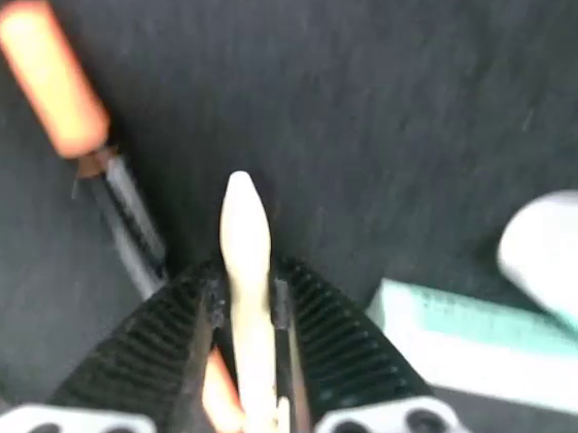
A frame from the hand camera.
What's the depth to the green-and-white stick near [485, 343]? Answer in a sentence.
Seen from the camera, the green-and-white stick near [485, 343] lies at a depth of 11.6 centimetres.
The orange-capped pen near [54, 75] — depth? Answer in a sentence.
The orange-capped pen near [54, 75] sits 8.6 centimetres from the camera.
How far does the spot at [243, 173] lie from the point of view of this shot? Answer in a sentence.
In camera coordinates, the spot at [243, 173] has a depth of 10.6 centimetres.
